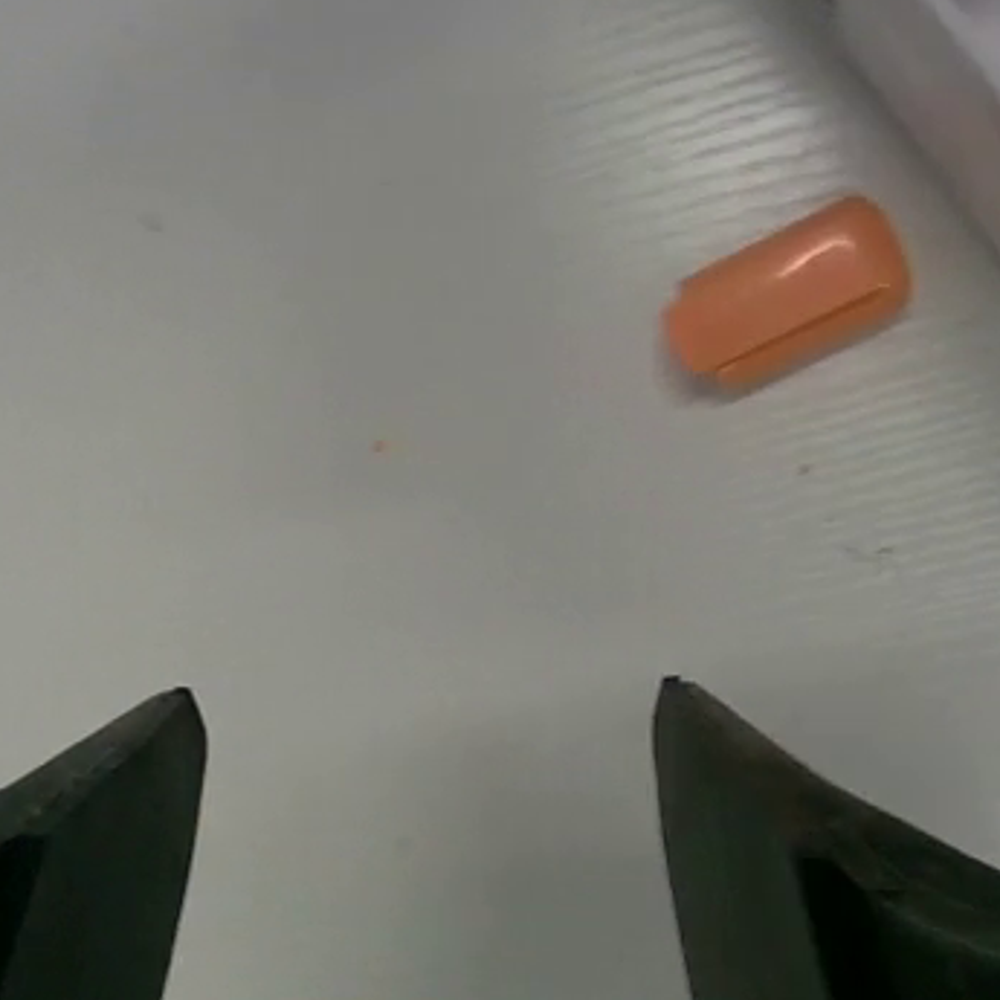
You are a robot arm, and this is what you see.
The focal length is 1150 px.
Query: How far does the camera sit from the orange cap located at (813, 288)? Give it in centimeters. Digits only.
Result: 21.3
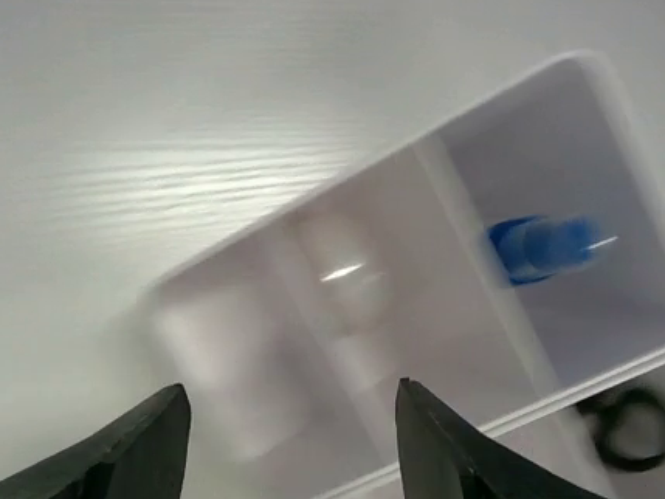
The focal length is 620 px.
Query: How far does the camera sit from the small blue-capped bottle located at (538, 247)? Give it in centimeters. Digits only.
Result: 19.3
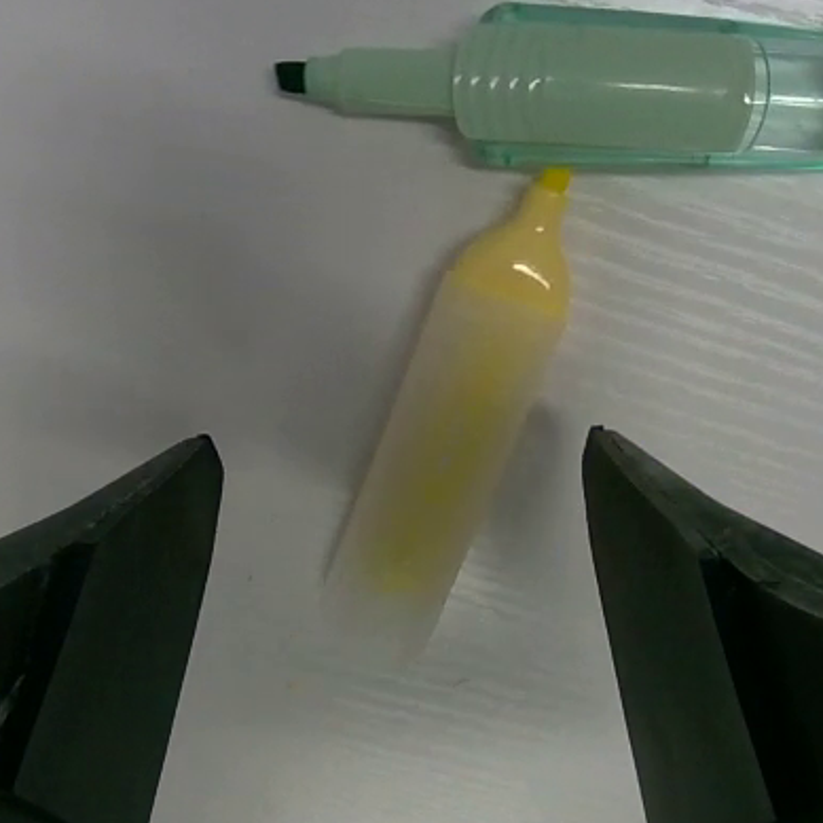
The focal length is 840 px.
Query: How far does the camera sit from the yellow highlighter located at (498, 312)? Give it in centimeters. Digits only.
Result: 14.9
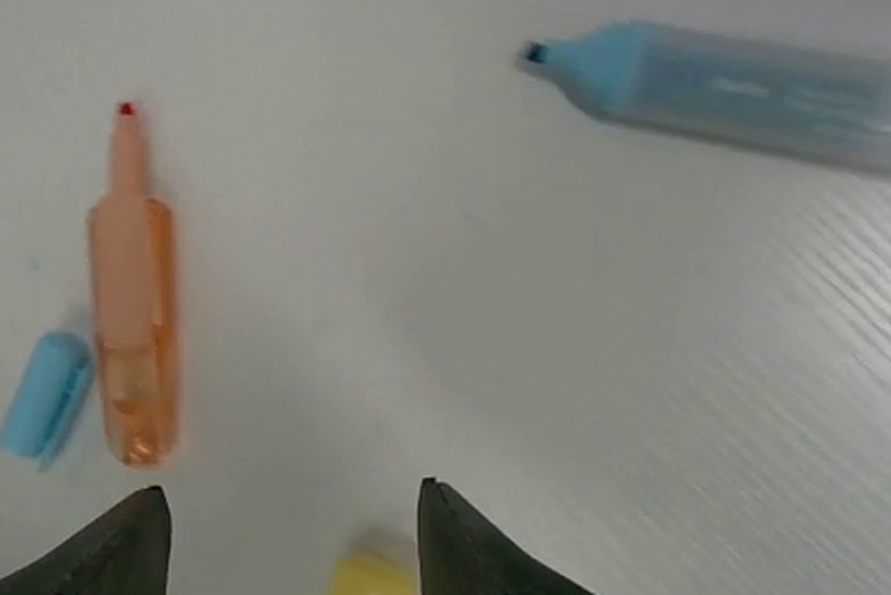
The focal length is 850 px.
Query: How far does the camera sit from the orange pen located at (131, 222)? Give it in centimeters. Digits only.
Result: 25.9
